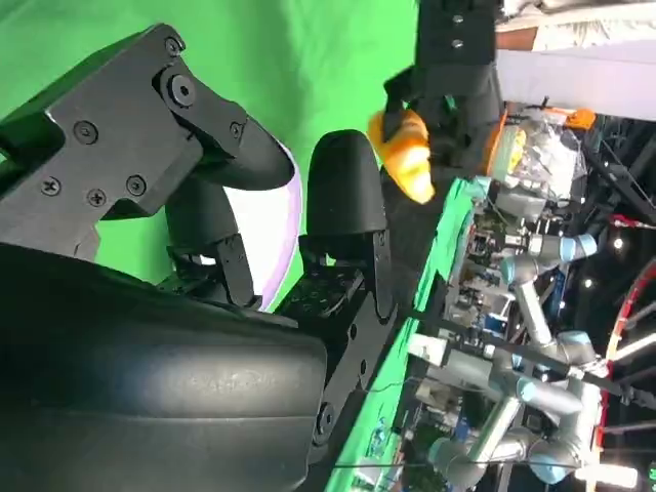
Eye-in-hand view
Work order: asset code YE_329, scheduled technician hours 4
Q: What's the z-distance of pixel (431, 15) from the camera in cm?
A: 22.8
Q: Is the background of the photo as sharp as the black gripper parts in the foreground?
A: No, the background looks blurrier than the gripper parts in the foreground.
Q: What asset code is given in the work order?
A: The asset code is YE_329.
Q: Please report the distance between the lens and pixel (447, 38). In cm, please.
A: 22.3
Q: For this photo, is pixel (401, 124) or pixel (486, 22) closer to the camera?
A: pixel (486, 22)
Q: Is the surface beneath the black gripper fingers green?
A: Yes, the surface beneath the gripper fingers is bright green.
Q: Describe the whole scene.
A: Black robotic gripper fingers fill the foreground over a bright green surface, with a white round item with a purple rim partly hidden behind them. Another dark gripper holds an orange and yellow object. The view is turned sideways, and the cluttered background includes grey robot arms with light blue joint covers.
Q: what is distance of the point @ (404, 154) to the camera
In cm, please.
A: 26.8
